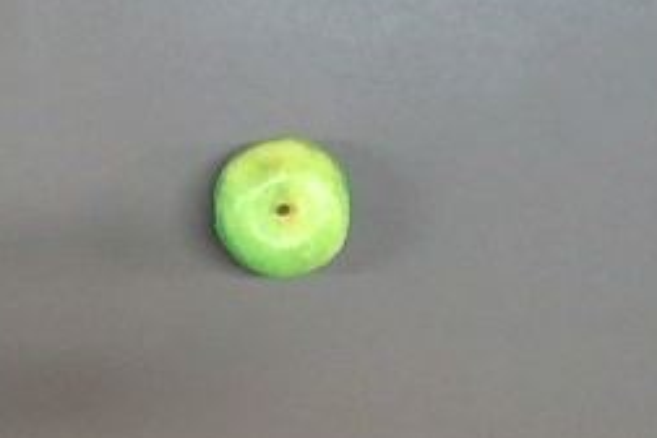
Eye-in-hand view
How wide is the green apple from the gripper's point of view (millimeters)? Roughly is fine. Say it as you would aloud.
seventy-five millimetres

Give me the range from the camera to the green apple. Use millimeters. Roughly is fine. Say it as you would aloud.
five hundred sixty-four millimetres

